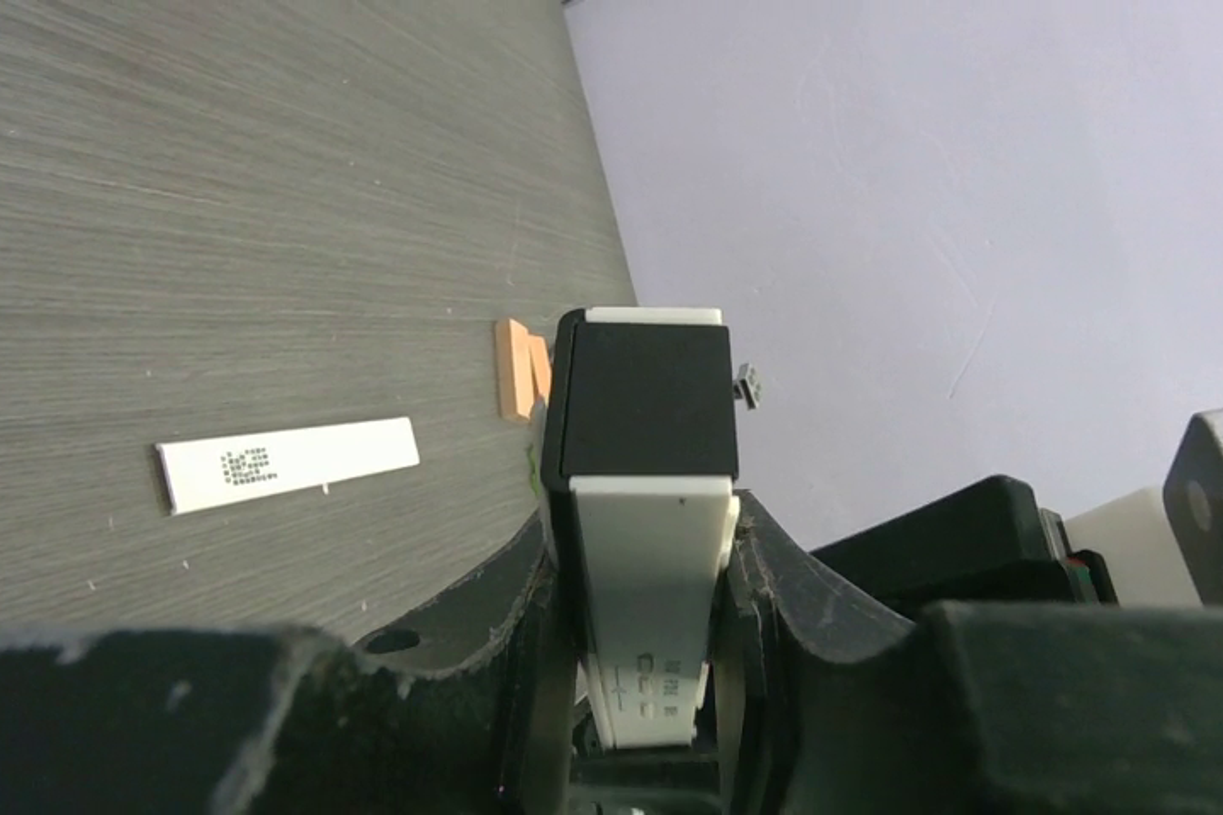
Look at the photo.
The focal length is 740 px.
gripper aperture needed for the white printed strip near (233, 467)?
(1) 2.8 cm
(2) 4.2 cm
1
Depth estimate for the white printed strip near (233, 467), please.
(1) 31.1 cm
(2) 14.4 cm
1
